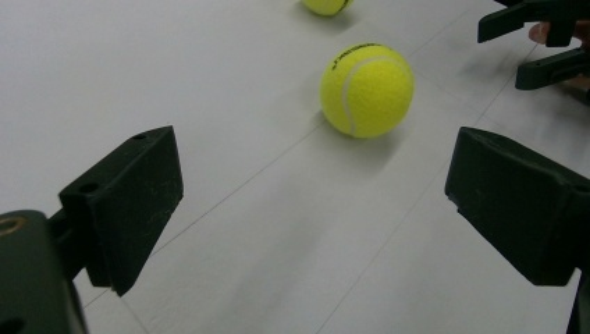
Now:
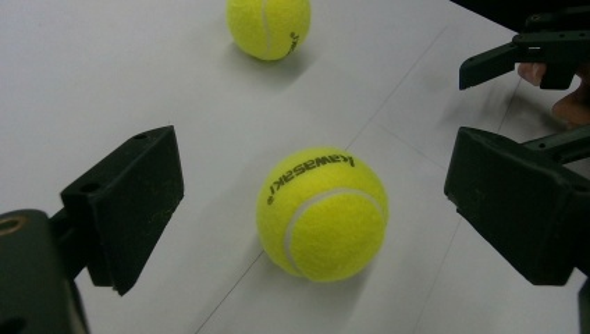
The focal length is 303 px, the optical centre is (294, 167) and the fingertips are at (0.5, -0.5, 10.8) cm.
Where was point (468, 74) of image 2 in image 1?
[484, 28]
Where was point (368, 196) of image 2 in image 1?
[401, 66]
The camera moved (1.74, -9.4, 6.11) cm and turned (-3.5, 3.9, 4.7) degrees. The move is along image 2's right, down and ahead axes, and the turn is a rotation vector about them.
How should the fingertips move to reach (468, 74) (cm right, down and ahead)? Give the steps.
Same point in image 1: (484, 28)
Lens distortion: small
With the camera's turn undone = (484, 28) rotated by (3.5, -3.9, -4.7) degrees = (449, -4)
Shift in y = -4 - 74 = -78 px
Pixels from centre = -4 - 167 = -171 px
Depth = (focal length × move down - pixels from centre × move ahead) / shift = (303 × (-9.4) - (-171) × 6.11) / (-78) = (-2848.2 - (-1044.81)) / (-78) = -1803.39 / (-78) = 23.1 cm
Right of the camera = (x - centre x) × depth / focal length = (468 - 294) × 23.1 / 303 = 13.3 cm
Down from the camera = (y - centre y) × depth / focal length = (74 - 167) × 23.1 / 303 = -7.1 cm
Offset = (right, down, depth) - fingertips = (13.3, -7.1, 23.1) - (0.5, -0.5, 10.8) = (12.8, -6.6, 12.3) cm
Between the fingers? no
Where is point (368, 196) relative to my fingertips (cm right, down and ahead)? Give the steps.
Same point in image 1: (401, 66)
Lens distortion: small
With the camera's turn undone = (401, 66) rotated by (3.5, -3.9, -4.7) degrees = (371, 40)
Shift in y = 40 - 196 = -156 px
Pixels from centre = 40 - 167 = -127 px
Depth = (focal length × move down - pixels from centre × move ahead) / shift = (303 × (-9.4) - (-127) × 6.11) / (-156) = (-2848.2 - (-775.97)) / (-156) = -2072.23 / (-156) = 13.3 cm
Right of the camera = (x - centre x) × depth / focal length = (368 - 294) × 13.3 / 303 = 3.2 cm
Down from the camera = (y - centre y) × depth / focal length = (196 - 167) × 13.3 / 303 = 1.3 cm
Offset = (right, down, depth) - fingertips = (3.2, 1.3, 13.3) - (0.5, -0.5, 10.8) = (2.7, 1.8, 2.5) cm
Between the fingers? no
